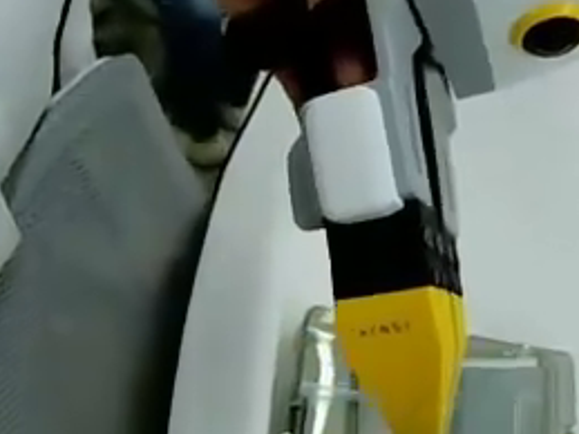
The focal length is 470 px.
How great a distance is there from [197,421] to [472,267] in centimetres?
26.5

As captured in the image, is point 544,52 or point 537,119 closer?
point 544,52

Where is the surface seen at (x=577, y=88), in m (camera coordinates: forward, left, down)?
(0.556, -0.391, -0.189)

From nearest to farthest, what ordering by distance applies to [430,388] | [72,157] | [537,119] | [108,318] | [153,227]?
[430,388]
[72,157]
[108,318]
[153,227]
[537,119]

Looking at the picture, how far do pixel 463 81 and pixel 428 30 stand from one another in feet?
0.11

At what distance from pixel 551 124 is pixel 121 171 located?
0.48 metres

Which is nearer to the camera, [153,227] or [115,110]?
[115,110]

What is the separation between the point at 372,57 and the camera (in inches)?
4.59

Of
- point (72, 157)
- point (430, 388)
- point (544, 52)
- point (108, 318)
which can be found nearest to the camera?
point (430, 388)

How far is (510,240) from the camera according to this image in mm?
415

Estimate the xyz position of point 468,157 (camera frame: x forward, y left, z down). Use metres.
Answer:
(0.449, -0.177, -0.061)

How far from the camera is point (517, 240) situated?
0.42 m

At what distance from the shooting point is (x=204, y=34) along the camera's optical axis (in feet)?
3.05

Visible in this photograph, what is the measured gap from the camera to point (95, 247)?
269mm

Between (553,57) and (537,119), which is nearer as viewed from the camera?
(553,57)

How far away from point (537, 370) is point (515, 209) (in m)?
0.17

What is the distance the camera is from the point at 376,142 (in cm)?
10.7

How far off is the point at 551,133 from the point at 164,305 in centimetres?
46.3

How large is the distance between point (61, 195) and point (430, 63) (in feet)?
0.64

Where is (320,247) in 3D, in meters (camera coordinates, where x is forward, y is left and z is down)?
(0.376, -0.025, 0.024)

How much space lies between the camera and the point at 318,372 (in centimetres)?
31.5

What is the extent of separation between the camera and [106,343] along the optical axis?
0.925 ft

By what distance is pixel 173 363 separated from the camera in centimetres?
33.1
